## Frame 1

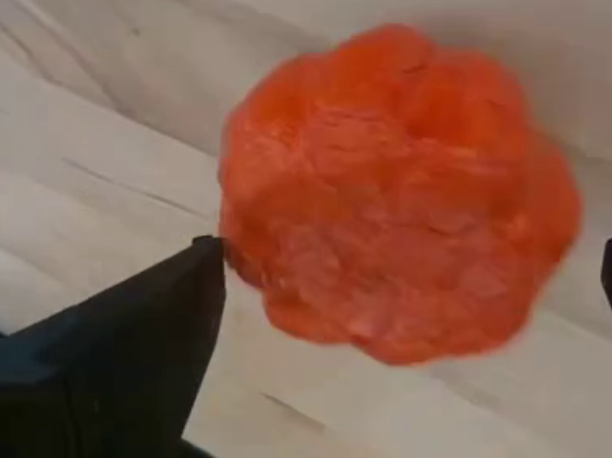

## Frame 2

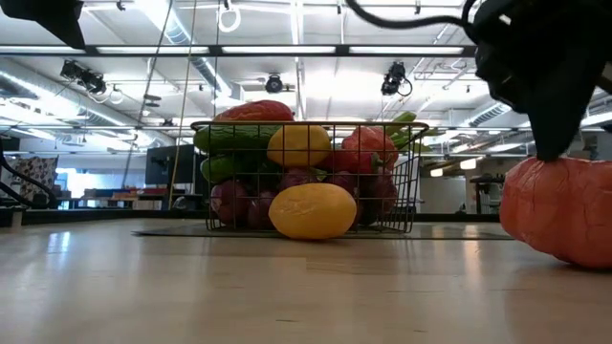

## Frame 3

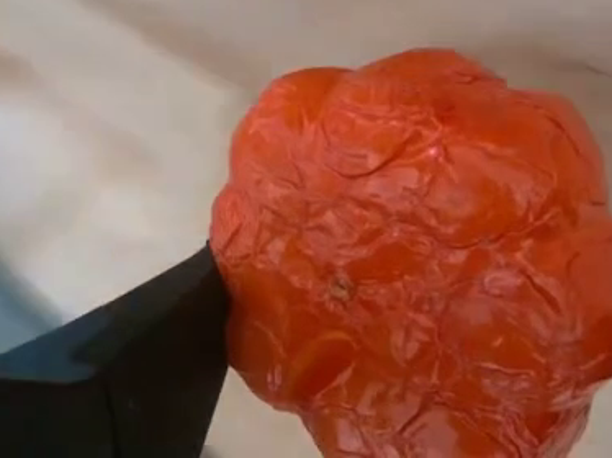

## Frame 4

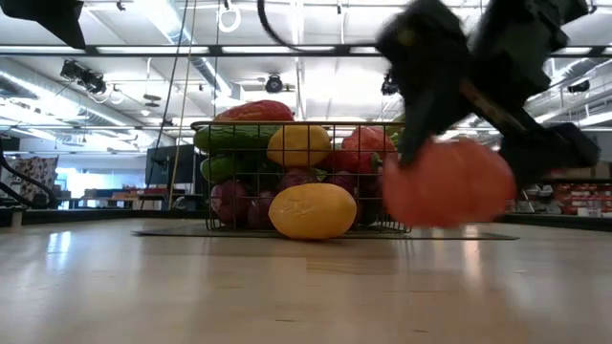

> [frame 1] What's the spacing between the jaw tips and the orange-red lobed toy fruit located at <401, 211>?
Around 1.6 cm, I'd say.
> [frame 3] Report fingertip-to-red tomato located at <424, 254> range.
Approximately 3.3 cm.
